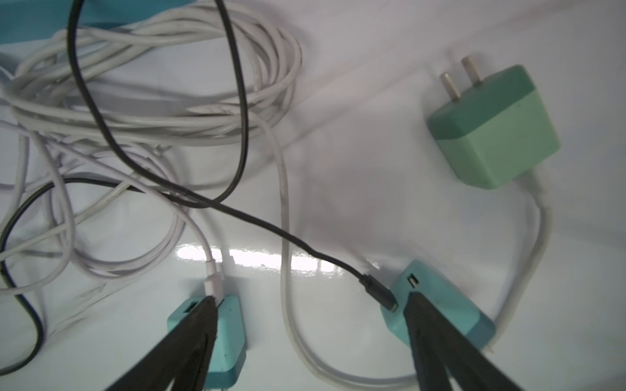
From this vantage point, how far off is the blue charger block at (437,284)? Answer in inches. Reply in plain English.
From the viewpoint of this photo, the blue charger block at (437,284) is 5.0 inches away.
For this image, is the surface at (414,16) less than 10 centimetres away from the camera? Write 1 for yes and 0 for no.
0
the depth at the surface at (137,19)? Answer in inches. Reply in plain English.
Seen from the camera, the surface at (137,19) lies at a depth of 5.0 inches.
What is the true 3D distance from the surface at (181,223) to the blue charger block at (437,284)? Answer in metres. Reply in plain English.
distance from the surface at (181,223) to the blue charger block at (437,284) is roughly 0.166 metres
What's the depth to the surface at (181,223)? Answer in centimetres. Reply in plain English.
The surface at (181,223) is at a depth of 15.0 centimetres.
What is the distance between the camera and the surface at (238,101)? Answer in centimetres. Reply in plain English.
The distance from the camera to the surface at (238,101) is 12.5 centimetres.
